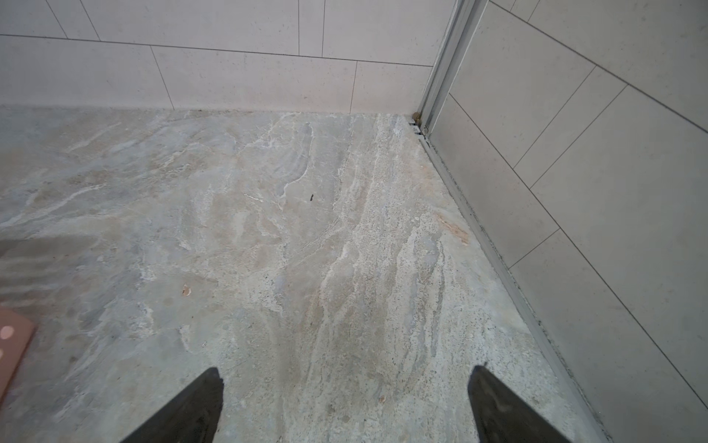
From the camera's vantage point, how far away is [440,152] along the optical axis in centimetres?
47.0

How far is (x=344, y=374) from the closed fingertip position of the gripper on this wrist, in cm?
13.1

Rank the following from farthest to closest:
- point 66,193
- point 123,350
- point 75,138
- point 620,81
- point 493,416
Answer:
point 75,138 → point 66,193 → point 620,81 → point 123,350 → point 493,416

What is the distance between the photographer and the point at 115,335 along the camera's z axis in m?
0.207

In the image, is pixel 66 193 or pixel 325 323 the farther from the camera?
pixel 66 193

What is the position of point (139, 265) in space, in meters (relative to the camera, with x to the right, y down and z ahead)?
(-0.202, 0.032, 0.243)

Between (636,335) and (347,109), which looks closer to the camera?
(636,335)

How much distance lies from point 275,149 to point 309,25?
17.2 cm

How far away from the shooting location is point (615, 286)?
23.6 cm

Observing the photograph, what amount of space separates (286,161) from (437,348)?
286 mm

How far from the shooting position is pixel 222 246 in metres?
0.265

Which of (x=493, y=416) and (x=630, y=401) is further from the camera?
(x=630, y=401)

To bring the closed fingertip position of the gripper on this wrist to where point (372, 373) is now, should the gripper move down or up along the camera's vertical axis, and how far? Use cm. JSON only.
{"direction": "down", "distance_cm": 6.4}

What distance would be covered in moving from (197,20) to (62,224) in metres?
0.284

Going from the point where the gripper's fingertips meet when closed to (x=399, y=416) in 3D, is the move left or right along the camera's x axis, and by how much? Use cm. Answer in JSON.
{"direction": "right", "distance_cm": 4.4}

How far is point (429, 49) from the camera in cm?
40.8

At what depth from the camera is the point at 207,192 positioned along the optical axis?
11.99 inches

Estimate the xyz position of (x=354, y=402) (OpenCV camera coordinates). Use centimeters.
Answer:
(0.8, 12.9, 19.9)

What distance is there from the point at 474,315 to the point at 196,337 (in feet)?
0.859

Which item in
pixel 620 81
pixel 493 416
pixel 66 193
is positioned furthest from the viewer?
pixel 66 193

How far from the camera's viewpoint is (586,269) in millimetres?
258

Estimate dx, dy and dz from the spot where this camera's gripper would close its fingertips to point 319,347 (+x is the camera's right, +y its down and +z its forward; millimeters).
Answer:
(-22, 46, 124)

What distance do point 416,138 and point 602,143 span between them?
9.34 inches

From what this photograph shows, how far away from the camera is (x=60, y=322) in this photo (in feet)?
0.680

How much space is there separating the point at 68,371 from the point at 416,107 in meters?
0.554

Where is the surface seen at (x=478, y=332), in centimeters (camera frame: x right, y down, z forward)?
(13.0, 9.4, 24.2)

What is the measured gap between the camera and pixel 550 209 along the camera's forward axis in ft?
0.950
